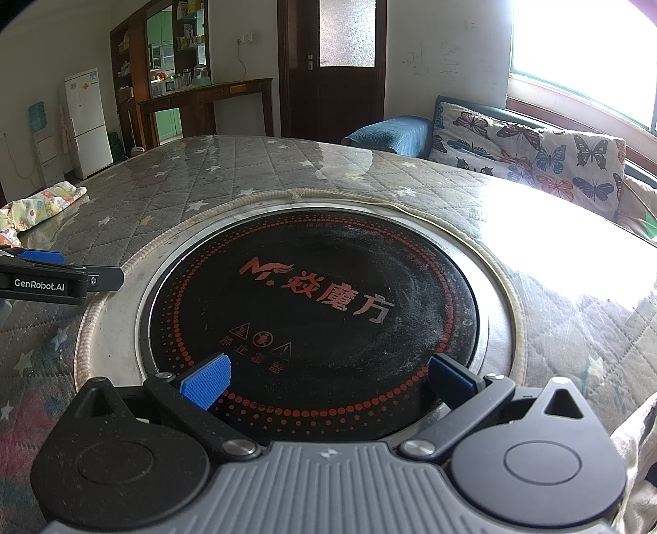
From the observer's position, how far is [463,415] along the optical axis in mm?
68

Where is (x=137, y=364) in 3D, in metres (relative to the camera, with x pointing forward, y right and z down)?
(0.153, -0.116, 0.048)

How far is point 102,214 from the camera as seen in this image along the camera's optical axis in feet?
1.029

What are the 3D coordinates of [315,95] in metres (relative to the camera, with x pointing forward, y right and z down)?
(2.103, -0.111, -1.506)

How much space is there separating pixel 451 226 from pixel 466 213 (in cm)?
4.6

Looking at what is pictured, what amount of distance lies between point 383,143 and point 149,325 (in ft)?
3.726

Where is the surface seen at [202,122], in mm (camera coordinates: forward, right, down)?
(1836, -911, -1165)

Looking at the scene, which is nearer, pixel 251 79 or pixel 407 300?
pixel 407 300

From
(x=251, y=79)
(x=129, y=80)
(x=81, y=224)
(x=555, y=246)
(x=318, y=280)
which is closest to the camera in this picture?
(x=318, y=280)

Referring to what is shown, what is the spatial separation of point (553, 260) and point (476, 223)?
89 millimetres

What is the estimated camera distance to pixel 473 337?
6.78 inches

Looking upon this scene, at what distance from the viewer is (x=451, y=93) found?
4.805 feet

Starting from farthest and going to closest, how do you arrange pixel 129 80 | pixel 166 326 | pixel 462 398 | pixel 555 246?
1. pixel 129 80
2. pixel 555 246
3. pixel 166 326
4. pixel 462 398

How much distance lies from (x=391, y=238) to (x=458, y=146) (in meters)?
1.412

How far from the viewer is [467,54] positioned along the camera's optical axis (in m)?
1.288

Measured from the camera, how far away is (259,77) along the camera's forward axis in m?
2.030

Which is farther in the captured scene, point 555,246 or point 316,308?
point 555,246

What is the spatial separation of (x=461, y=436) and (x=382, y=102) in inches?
82.14

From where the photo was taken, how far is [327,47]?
190.7cm

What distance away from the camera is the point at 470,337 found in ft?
0.565

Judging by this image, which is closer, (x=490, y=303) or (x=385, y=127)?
(x=490, y=303)

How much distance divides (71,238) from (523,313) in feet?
1.528

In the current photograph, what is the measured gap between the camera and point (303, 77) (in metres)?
2.073
